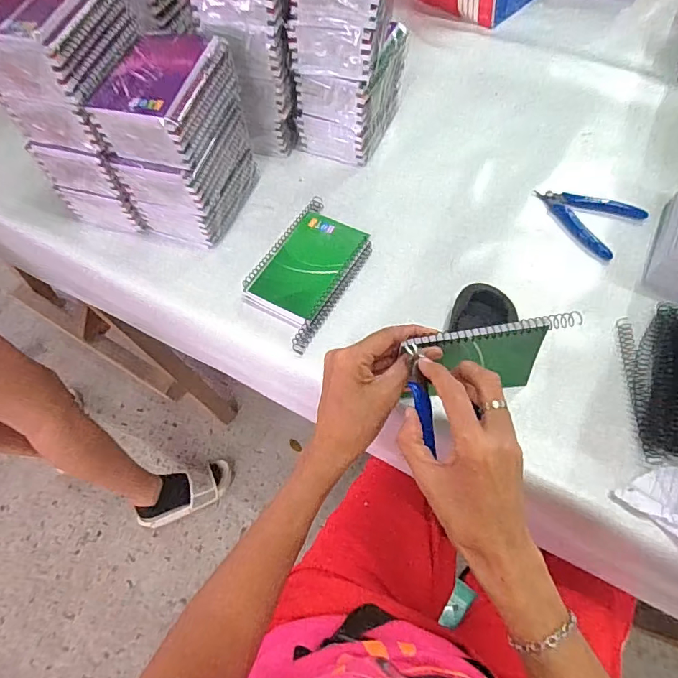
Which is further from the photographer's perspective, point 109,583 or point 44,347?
point 44,347

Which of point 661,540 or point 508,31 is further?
point 508,31

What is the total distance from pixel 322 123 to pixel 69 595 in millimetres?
1166

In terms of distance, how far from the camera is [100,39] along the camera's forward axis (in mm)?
427

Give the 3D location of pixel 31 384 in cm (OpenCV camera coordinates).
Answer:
(-50.6, 7.5, 76.2)

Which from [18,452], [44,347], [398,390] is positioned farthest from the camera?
[44,347]

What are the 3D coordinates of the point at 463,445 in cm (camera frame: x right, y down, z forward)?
(8.5, 7.3, 31.7)

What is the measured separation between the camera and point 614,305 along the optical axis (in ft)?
1.60

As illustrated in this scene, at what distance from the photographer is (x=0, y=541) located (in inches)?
43.36

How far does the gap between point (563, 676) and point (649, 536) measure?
15.5cm

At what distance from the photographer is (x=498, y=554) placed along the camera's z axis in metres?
0.31

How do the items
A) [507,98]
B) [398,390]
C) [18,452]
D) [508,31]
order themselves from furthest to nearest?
[18,452], [508,31], [507,98], [398,390]

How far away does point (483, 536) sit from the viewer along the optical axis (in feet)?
1.04

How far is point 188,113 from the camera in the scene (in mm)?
431

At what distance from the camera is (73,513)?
114.6 centimetres

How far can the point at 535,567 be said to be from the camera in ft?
1.05

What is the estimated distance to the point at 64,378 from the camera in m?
1.30

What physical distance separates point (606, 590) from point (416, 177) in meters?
0.54

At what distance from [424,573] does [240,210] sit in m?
0.50

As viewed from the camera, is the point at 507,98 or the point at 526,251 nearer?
the point at 526,251

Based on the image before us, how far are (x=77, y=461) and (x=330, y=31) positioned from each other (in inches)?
32.28

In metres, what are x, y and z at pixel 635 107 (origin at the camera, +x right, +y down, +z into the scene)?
(0.398, -0.311, 0.621)

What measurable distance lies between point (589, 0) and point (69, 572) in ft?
5.09
